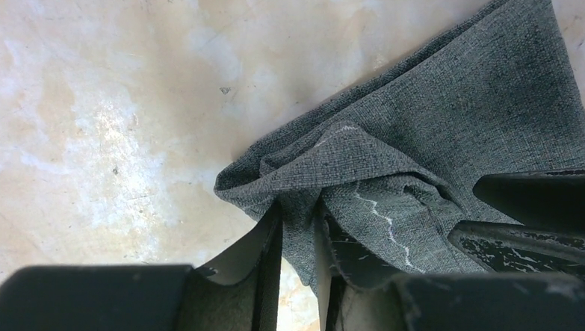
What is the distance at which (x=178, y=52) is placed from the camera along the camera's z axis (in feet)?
0.45

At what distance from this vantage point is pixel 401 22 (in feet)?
0.47

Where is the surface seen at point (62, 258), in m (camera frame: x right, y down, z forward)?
(-0.116, 0.047, 0.163)

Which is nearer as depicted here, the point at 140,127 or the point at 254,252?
the point at 254,252

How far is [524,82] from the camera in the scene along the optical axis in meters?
0.14

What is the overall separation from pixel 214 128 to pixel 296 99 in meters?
0.04

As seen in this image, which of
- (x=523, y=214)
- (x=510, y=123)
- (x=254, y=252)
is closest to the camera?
(x=254, y=252)

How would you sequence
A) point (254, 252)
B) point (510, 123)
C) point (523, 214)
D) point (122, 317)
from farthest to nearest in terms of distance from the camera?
point (510, 123)
point (523, 214)
point (254, 252)
point (122, 317)

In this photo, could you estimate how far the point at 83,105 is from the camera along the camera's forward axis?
140 millimetres

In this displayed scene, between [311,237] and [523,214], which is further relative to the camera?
[311,237]

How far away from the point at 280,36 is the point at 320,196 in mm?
72

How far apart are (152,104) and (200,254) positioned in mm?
80

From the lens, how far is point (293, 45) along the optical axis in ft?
0.46

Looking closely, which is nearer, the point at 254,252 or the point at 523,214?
the point at 254,252

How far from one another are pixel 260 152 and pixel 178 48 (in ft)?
0.18

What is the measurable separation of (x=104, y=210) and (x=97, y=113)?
47 mm

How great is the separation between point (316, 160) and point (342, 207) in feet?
0.12

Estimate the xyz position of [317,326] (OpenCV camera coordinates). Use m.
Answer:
(0.016, 0.099, 0.196)

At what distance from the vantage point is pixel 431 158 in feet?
0.53

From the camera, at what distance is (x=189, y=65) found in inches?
5.47

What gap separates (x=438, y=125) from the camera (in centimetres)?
15.3

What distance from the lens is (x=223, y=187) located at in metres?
0.15

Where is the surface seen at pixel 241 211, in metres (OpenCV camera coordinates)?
(-0.026, 0.024, 0.164)
